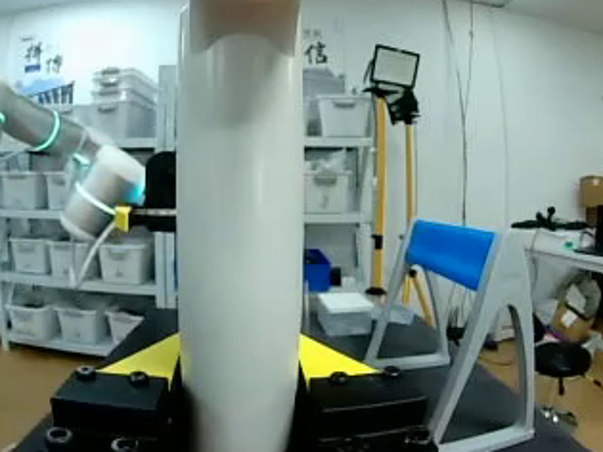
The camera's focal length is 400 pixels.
What's the distance to pixel [121, 135] from the camera position? Use feet.

6.9 ft

What is the depth value of pixel [510, 192]? Use feet.

9.5 ft

In this image, is pixel [98, 85] over 10 ft away from the camera?

no

